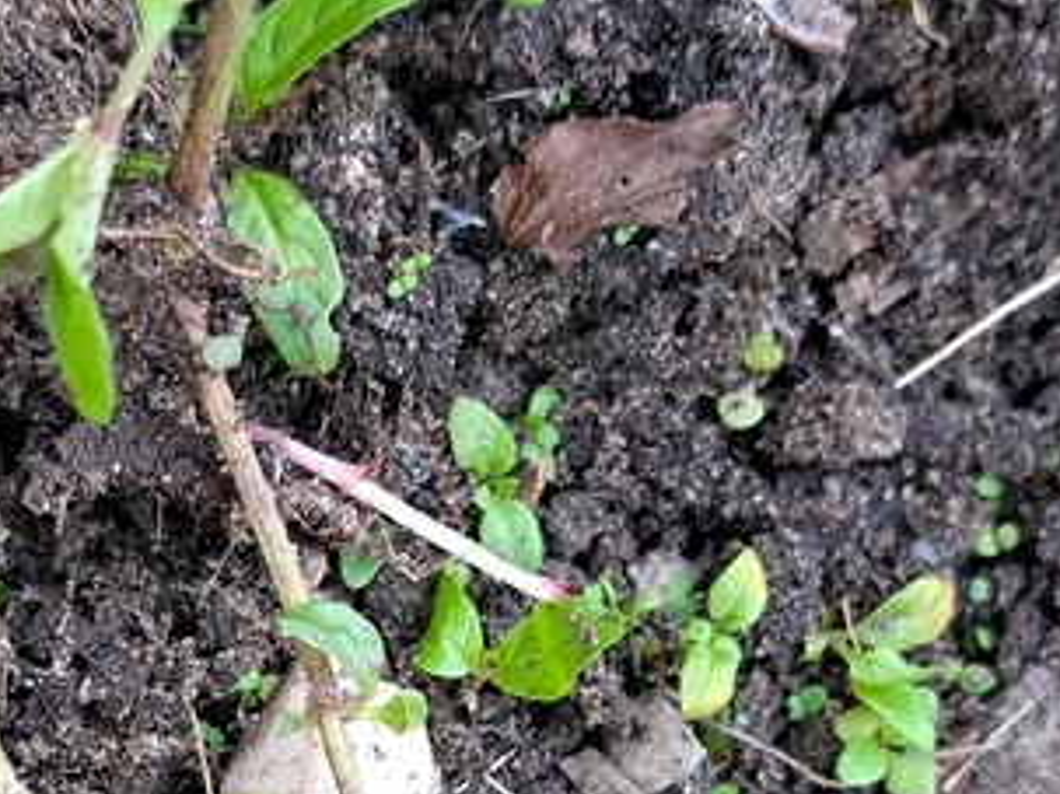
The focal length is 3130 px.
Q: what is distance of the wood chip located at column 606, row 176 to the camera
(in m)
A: Approximately 0.273 metres.
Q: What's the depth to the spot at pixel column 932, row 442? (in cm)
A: Approximately 28.8 centimetres.
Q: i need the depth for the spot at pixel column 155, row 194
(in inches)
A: Approximately 9.8 inches.
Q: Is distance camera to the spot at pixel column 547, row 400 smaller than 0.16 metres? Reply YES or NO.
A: NO.
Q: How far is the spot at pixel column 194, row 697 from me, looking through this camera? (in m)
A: Approximately 0.266 metres.
